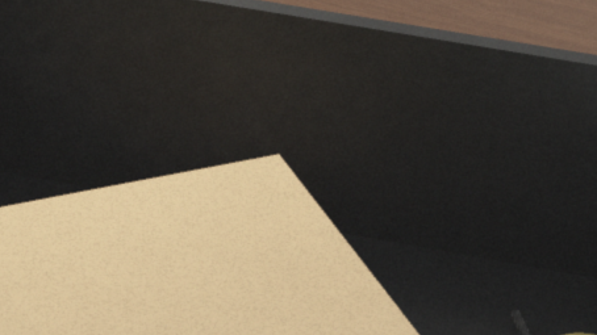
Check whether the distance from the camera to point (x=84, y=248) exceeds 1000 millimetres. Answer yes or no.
no
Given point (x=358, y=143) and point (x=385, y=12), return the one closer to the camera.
point (x=358, y=143)
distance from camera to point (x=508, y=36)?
approximately 2416 millimetres
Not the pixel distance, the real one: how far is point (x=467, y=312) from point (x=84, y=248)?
approximately 220 millimetres
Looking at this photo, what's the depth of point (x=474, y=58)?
approximately 715 millimetres
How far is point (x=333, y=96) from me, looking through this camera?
approximately 739 millimetres
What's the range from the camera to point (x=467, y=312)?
approximately 738 millimetres
